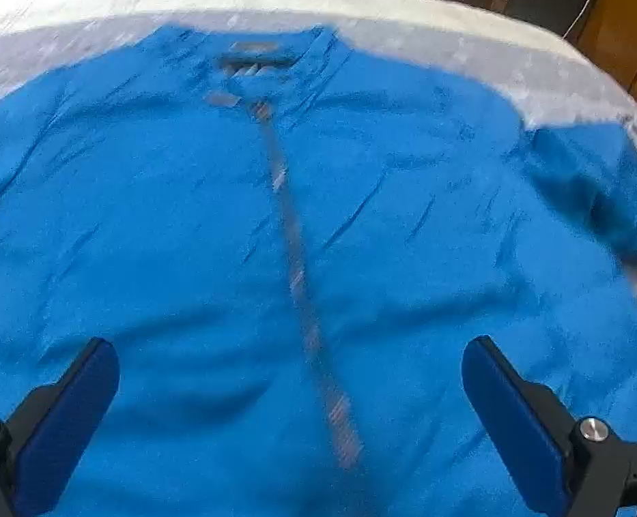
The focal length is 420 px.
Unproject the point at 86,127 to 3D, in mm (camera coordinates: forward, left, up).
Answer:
(263, 169, 93)

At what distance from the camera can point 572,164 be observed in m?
0.294

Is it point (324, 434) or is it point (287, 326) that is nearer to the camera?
point (324, 434)

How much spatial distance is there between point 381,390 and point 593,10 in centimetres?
204.0

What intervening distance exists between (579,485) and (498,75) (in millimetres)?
545

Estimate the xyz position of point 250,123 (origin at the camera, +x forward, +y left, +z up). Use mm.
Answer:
(292, 49, 98)

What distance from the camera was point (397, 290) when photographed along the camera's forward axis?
0.218 m

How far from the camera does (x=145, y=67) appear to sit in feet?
1.018

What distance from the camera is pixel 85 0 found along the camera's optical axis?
45.6 cm

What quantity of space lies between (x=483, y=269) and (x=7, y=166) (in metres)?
0.313

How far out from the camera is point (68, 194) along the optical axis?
22.3cm

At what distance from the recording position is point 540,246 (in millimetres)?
257

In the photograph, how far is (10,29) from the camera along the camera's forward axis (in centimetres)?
38.5

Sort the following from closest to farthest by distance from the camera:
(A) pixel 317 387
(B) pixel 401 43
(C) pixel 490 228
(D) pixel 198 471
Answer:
(D) pixel 198 471 → (A) pixel 317 387 → (C) pixel 490 228 → (B) pixel 401 43

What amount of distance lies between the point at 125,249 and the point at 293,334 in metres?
0.097

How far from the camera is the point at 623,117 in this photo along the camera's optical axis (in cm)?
52.6

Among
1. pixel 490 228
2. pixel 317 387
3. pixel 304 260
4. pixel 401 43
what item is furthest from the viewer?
pixel 401 43

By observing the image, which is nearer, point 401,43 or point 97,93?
point 97,93

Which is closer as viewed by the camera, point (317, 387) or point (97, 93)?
point (317, 387)

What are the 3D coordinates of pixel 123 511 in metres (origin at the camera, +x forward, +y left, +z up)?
(0.123, 0.070, -0.096)

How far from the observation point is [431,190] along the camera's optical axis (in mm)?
279

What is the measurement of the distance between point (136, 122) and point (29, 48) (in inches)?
10.32

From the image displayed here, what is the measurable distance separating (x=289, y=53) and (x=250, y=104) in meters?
0.105
